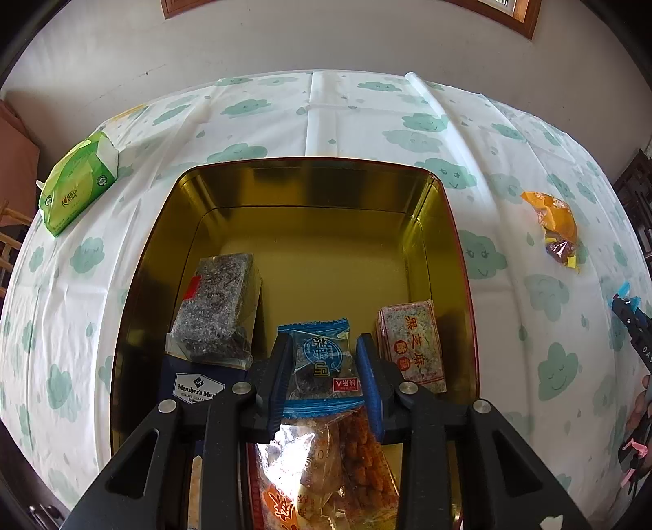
20 cm — is the blue packet at pixel (322, 363) closer than that to the camera? Yes.
Pixel (418, 204) — depth? 16.5 cm.
What distance is pixel (145, 155) from the camera at? 23.6 cm.
Which one is less deep in the scene, the gold tin at pixel (444, 228) or pixel (349, 102)? The gold tin at pixel (444, 228).
